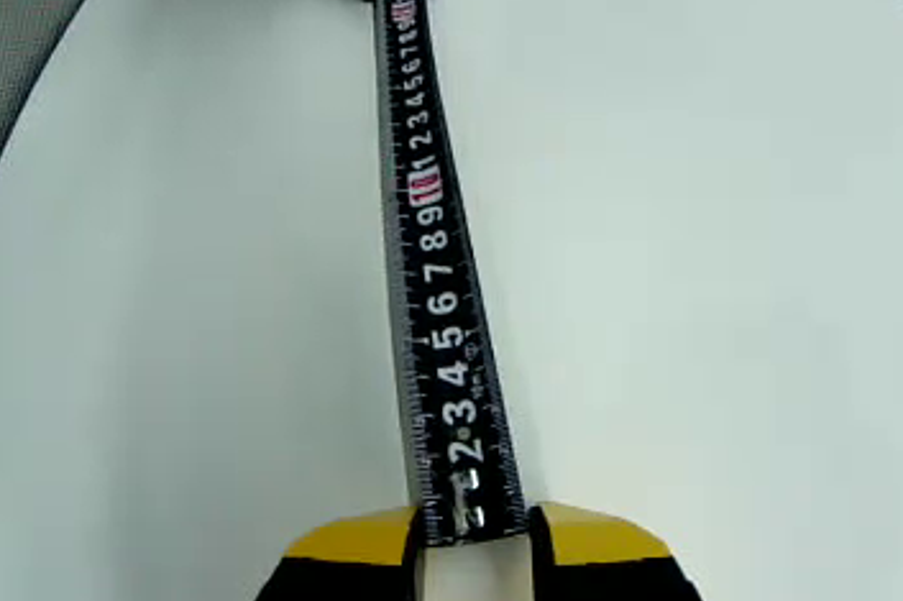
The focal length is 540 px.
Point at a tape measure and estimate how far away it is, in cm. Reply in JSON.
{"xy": [461, 464], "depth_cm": 11.6}
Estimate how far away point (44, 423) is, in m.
0.14
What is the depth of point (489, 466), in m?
0.12
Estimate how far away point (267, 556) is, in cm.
12.2
